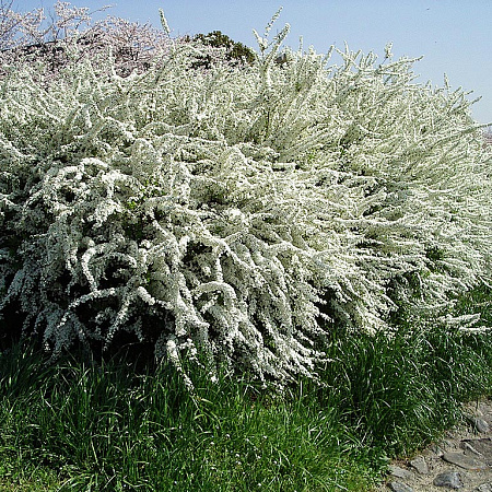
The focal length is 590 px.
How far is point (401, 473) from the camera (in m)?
3.261
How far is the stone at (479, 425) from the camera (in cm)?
391.2
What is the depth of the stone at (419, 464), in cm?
337.7
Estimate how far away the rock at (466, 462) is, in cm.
349.3
